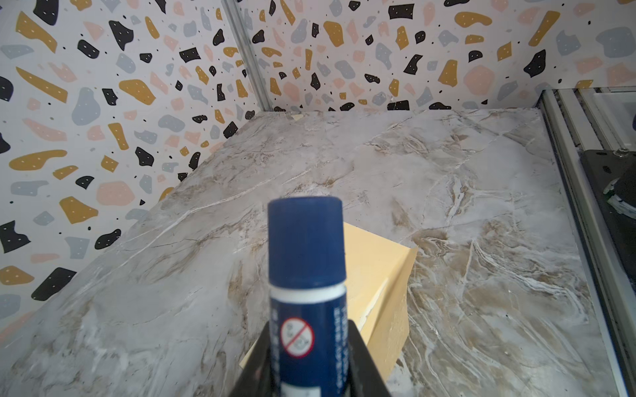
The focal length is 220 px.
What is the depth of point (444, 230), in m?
0.30
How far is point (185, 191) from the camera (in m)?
0.52
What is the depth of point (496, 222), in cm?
29.6
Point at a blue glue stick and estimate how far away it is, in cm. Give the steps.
Position in the image: (301, 375)
Endpoints: (270, 298), (346, 296)
Size in pixels = sqrt((346 - 270)**2 + (298 - 296)**2) = 76 px
Real size ~ 2.1 cm
Depth = focal length * real size / size in pixels = 220 * 2.1 / 76 = 6.1 cm
